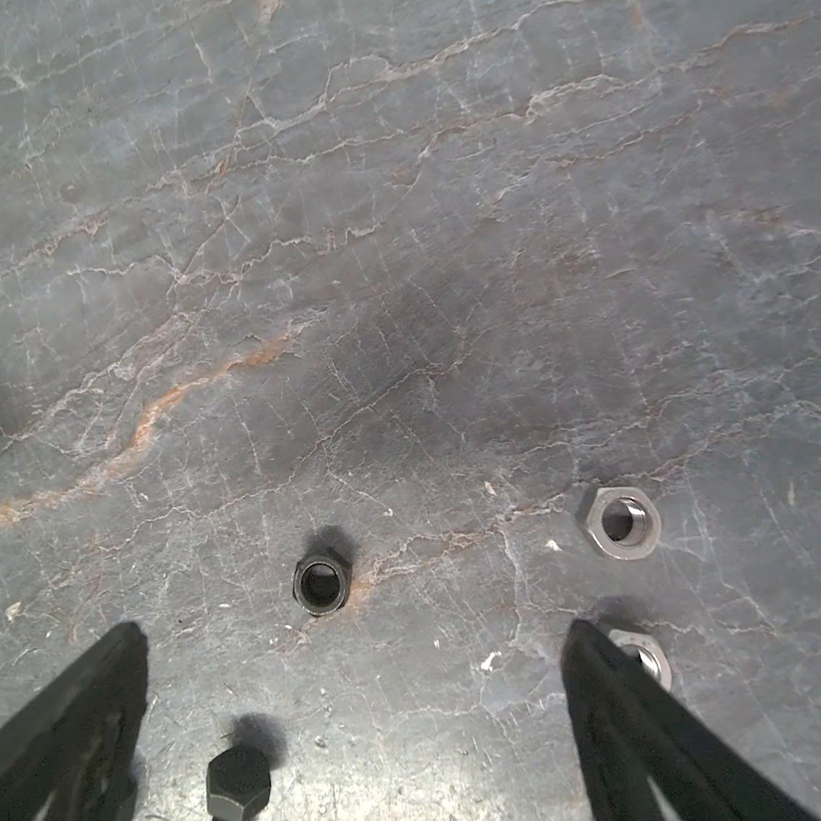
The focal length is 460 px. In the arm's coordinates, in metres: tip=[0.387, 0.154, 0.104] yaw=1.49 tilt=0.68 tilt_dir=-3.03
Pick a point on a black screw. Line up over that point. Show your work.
Black screw: pixel (237, 785)
Going straight down, the gripper lands at: (385, 576)
Error right in the image ≈ -0.053 m
Error up in the image ≈ -0.064 m
Image right, in the arm's axes = (cos(yaw), sin(yaw)) = (cos(1.49), sin(1.49)) = (0.081, 0.997)
Image up, in the arm's axes = (-sin(yaw), cos(yaw)) = (-0.997, 0.081)
Move = error right × image right + error up × image up = -0.053 × (0.081, 0.997) + (-0.064) × (-0.997, 0.081) = (0.060, -0.058) m
New position = tip + move = (0.387, 0.154) + (0.060, -0.058) = (0.447, 0.096) m
Distance to move = √(0.060² + (-0.058)²) = 0.083 m
Already lined up (within 0.02 m)? 0.083 ≥ 0.02, so no
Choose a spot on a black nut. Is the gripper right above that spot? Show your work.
Black nut: pixel (321, 582)
Going straight down, the gripper lands at: (385, 576)
Error right in the image ≈ -0.025 m
Error up in the image ≈ -0.002 m
Image right, in the arm's axes = (cos(yaw), sin(yaw)) = (cos(1.49), sin(1.49)) = (0.081, 0.997)
Image up, in the arm's axes = (-sin(yaw), cos(yaw)) = (-0.997, 0.081)
Move = error right × image right + error up × image up = -0.025 × (0.081, 0.997) + (-0.002) × (-0.997, 0.081) = (0.000, -0.025) m
New position = tip + move = (0.387, 0.154) + (0.000, -0.025) = (0.387, 0.129) m
Distance to move = √(0.000² + (-0.025)²) = 0.025 m
Lined up (within 0.02 m)? 0.025 ≥ 0.02, so no
